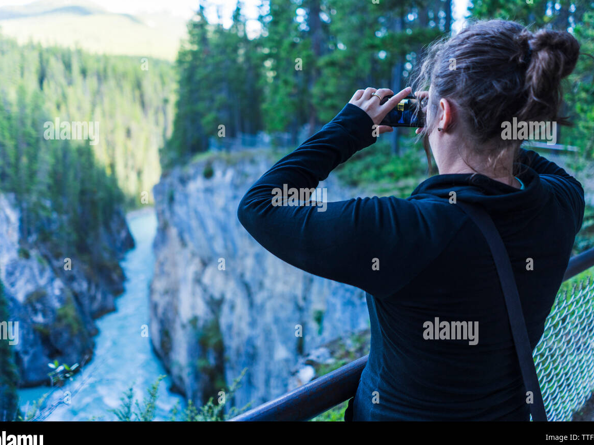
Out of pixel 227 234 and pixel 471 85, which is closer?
pixel 471 85

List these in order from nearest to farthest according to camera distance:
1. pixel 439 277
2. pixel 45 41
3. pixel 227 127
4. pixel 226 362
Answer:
pixel 439 277, pixel 226 362, pixel 227 127, pixel 45 41

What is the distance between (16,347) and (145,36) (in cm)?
4563

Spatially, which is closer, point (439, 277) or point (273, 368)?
point (439, 277)

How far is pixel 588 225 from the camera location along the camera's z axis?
10.2 meters

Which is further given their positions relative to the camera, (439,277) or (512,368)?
(512,368)

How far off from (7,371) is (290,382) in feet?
41.8

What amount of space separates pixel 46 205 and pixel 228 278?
16.9 meters

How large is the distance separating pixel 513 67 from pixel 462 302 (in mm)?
529

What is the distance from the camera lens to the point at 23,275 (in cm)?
2558

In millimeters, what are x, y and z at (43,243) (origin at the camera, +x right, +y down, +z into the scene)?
(-16250, 1336, 29786)

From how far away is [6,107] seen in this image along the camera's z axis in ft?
101

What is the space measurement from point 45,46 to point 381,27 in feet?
130

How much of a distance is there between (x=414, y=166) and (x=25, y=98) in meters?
31.5

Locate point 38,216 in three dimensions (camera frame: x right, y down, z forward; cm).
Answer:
(-1702, -42, 3063)

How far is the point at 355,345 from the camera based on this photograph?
859cm

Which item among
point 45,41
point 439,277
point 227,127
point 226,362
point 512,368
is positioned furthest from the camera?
point 45,41

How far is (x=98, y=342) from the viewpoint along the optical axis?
3242cm

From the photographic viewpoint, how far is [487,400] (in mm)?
1110

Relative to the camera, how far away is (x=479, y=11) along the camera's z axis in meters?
10.8

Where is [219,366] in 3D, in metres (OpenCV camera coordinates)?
(-4.08, 7.63, 24.59)

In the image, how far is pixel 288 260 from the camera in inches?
40.7

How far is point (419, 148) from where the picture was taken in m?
15.8
